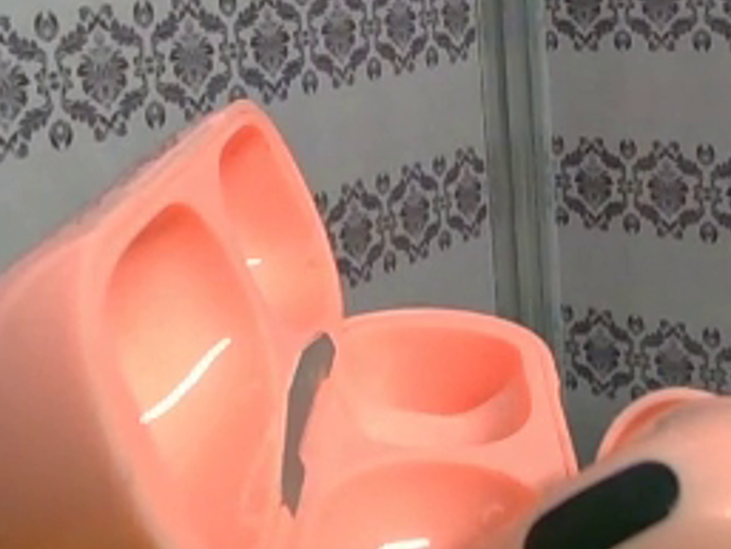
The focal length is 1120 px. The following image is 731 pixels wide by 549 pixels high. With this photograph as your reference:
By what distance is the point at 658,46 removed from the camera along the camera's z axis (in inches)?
29.60

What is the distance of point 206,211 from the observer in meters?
0.082

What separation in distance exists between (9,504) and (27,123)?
531 millimetres

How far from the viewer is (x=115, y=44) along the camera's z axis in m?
0.590

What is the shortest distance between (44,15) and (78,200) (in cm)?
9.7

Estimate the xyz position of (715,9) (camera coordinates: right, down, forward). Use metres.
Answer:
(0.232, -0.174, 0.716)

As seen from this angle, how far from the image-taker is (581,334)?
86.6 centimetres

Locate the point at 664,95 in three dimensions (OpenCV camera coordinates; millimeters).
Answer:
(207, -124, 760)

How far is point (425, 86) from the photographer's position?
781 millimetres

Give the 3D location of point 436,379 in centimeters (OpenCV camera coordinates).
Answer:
(0.7, 0.9, 10.4)

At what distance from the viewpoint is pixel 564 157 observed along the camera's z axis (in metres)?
0.831

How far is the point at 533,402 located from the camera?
0.303 ft

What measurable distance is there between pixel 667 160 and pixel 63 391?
2.490 feet

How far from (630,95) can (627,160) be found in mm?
48

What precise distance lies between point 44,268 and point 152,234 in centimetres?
1.2

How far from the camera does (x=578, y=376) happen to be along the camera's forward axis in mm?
880

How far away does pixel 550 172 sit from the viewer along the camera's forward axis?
84.1 centimetres
